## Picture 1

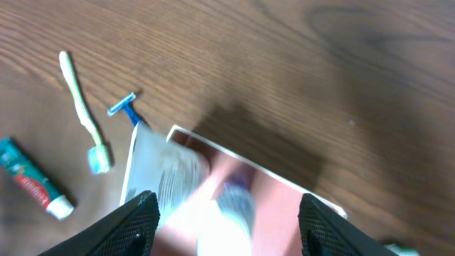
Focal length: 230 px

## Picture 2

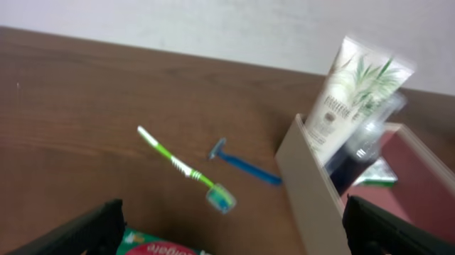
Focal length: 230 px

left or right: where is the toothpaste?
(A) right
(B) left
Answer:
A
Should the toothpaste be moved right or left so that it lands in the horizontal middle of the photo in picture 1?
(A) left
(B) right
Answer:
B
